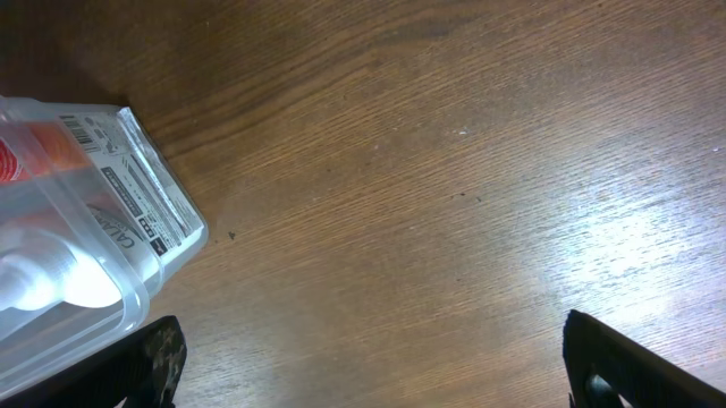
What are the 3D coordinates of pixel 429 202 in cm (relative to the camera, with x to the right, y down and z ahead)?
(4.7, 0.0, 25.0)

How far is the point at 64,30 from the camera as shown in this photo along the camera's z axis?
239 mm

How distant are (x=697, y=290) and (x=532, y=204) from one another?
132mm

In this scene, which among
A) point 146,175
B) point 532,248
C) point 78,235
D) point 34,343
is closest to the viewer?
point 78,235

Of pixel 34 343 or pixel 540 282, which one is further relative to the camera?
pixel 540 282

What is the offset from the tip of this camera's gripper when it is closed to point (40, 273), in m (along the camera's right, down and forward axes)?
(-0.136, -0.005, 0.060)

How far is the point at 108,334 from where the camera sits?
0.182m

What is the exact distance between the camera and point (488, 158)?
23.8 cm

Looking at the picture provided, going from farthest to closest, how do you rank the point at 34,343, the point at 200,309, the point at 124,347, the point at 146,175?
the point at 200,309 > the point at 146,175 > the point at 34,343 > the point at 124,347

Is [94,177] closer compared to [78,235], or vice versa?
[78,235]

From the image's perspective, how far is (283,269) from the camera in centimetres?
27.4

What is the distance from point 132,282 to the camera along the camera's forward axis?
17.6 cm

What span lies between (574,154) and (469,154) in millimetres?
66

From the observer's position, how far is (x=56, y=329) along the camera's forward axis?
186mm

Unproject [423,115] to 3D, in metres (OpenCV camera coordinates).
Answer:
(0.041, -0.056, 0.234)

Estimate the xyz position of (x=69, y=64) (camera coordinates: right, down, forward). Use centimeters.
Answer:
(-19.5, -9.3, 24.5)

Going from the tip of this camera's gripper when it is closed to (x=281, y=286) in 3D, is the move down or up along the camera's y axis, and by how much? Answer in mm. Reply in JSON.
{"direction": "down", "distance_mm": 28}

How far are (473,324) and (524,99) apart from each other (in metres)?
0.163

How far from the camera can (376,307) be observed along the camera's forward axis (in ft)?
0.906

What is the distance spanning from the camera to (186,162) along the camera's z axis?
0.257 m

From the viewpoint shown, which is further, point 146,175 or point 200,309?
point 200,309

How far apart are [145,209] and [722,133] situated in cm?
34.7

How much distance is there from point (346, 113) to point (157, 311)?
21.9 centimetres

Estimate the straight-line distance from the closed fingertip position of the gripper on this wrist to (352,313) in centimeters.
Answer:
19.1

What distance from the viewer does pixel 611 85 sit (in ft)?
0.720

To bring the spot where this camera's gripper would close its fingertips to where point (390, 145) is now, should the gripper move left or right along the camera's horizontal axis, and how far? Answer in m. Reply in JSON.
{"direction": "right", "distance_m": 0.020}

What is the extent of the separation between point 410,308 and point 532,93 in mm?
169
